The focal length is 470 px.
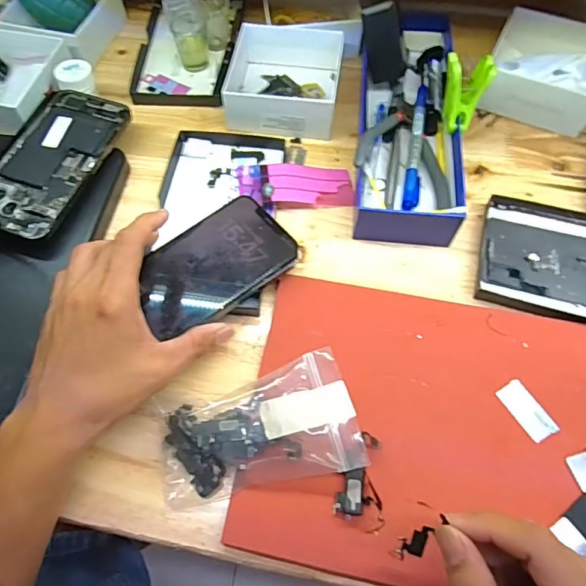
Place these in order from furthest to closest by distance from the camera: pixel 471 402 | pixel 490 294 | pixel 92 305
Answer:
pixel 490 294, pixel 471 402, pixel 92 305

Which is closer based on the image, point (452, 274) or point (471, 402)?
point (471, 402)

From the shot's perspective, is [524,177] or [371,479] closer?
[371,479]

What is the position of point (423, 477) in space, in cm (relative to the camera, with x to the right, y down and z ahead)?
(8.3, 11.8, 31.0)

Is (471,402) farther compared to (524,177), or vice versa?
(524,177)

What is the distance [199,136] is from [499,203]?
27.5 centimetres

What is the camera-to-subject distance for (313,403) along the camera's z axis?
1.001 feet

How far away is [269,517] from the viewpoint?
1.000 feet

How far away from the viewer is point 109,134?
410mm

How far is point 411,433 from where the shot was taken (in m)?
0.326

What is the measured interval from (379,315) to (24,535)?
10.67 inches

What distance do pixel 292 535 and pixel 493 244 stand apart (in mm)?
272

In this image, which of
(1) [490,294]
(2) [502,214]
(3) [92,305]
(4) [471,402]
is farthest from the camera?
(2) [502,214]

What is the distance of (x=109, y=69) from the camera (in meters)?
0.499

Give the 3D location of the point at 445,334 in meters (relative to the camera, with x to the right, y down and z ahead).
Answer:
(0.112, 0.031, 0.361)

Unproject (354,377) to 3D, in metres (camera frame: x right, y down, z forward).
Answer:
(0.043, 0.059, 0.340)

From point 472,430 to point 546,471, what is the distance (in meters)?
0.048

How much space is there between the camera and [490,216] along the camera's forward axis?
1.354 ft

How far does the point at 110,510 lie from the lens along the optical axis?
30.7 centimetres

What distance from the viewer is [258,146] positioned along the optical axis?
44.6cm

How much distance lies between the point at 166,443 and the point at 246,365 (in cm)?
7.9

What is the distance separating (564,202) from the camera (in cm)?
42.1

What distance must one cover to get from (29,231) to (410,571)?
0.358m
